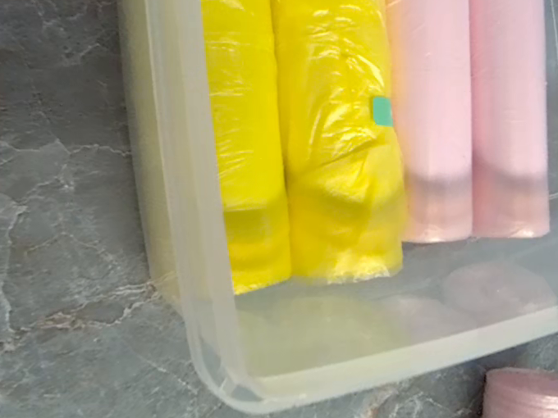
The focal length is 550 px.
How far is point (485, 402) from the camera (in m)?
0.28
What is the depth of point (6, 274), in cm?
18.8
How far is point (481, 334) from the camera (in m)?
0.17
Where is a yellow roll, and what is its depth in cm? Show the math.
Location: (335, 67)
Endpoints: (278, 80), (390, 70)
Span in pixels = sqrt((390 - 278)**2 + (80 - 70)**2) = 112 px
Actual span ~ 4.1 cm
Depth = focal length * actual span / span in pixels = 550 * 4.1 / 112 = 20.1 cm
